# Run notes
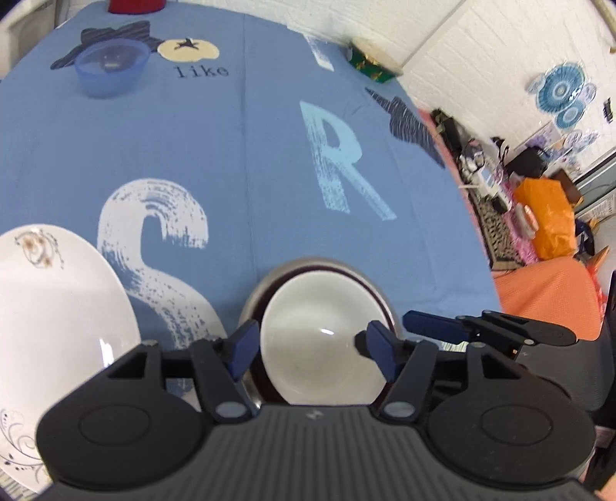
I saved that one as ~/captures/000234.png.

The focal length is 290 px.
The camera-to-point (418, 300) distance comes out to 335 millimeters.
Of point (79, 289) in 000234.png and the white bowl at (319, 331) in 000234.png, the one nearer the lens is point (79, 289) in 000234.png.
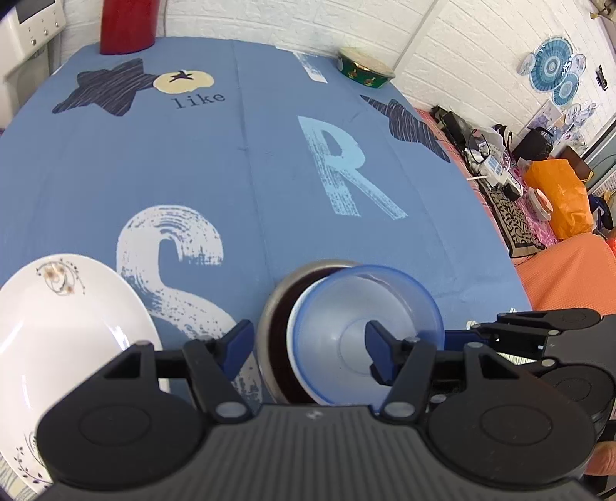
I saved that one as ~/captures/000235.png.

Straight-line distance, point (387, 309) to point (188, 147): 285 millimeters.
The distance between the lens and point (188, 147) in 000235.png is 302 millimeters.
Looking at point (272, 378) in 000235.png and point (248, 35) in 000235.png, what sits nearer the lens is point (272, 378) in 000235.png.
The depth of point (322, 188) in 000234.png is 332 millimeters.
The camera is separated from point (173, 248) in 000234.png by 218 millimeters.
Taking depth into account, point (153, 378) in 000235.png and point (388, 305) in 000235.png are 161 millimeters apart.
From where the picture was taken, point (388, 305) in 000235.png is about 197 millimeters away.
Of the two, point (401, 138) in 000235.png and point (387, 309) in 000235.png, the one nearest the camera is point (387, 309) in 000235.png.
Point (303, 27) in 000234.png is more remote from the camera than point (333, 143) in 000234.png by 176 millimeters.
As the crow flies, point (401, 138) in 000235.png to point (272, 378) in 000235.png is 500 millimeters.
